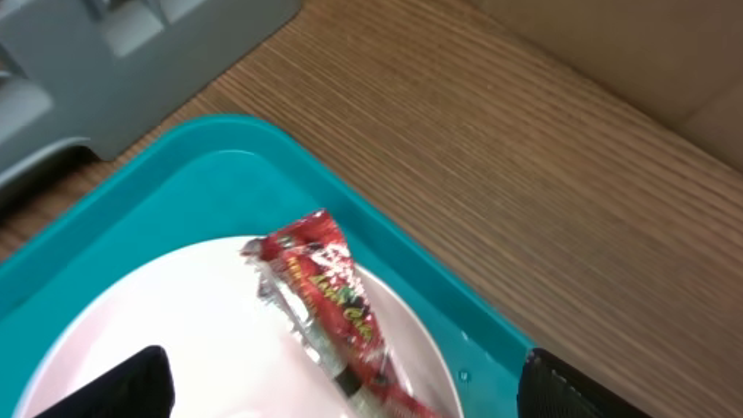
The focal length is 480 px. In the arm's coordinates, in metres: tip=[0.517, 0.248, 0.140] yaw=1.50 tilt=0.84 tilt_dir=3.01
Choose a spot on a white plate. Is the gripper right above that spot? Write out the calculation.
White plate: pixel (262, 412)
Spot straight below the gripper: (323, 390)
Gap right in the picture ≈ -0.027 m
Gap up in the picture ≈ -0.010 m
Picture right, in the arm's axes = (cos(yaw), sin(yaw)) = (cos(1.50), sin(1.50)) = (0.071, 0.997)
Picture up, in the arm's axes = (-sin(yaw), cos(yaw)) = (-0.997, 0.071)
Move = gap right × picture right + gap up × picture up = -0.027 × (0.071, 0.997) + (-0.010) × (-0.997, 0.071) = (0.008, -0.028) m
New position = tip + move = (0.517, 0.248) + (0.008, -0.028) = (0.525, 0.220) m
Length of the move = √(0.008² + (-0.028)²) = 0.029 m
Lined up (within 0.02 m)? 0.029 ≥ 0.02, so no
